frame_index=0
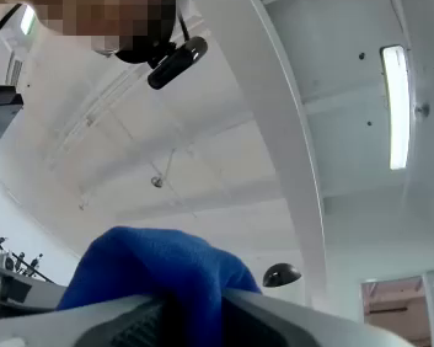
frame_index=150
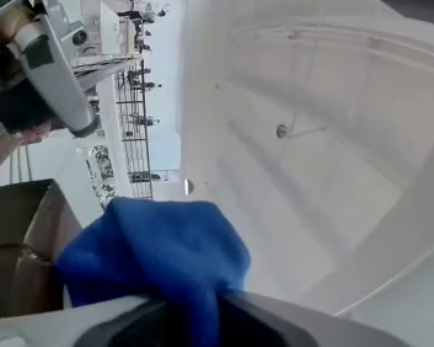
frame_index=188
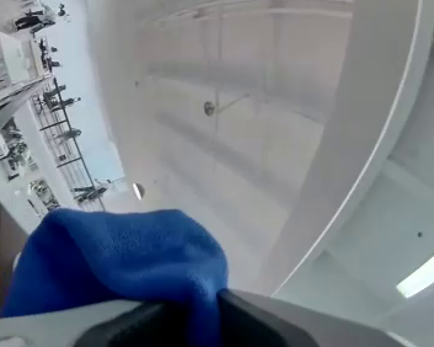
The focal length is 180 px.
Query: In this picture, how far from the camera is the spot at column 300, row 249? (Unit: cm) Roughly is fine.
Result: 99 cm
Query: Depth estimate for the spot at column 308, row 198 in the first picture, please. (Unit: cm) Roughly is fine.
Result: 112 cm
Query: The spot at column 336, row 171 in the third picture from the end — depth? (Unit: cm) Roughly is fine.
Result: 257 cm
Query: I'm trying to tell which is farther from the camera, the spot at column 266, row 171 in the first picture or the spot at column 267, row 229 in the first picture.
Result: The spot at column 267, row 229 in the first picture
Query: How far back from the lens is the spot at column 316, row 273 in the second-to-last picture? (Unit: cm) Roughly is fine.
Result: 247 cm
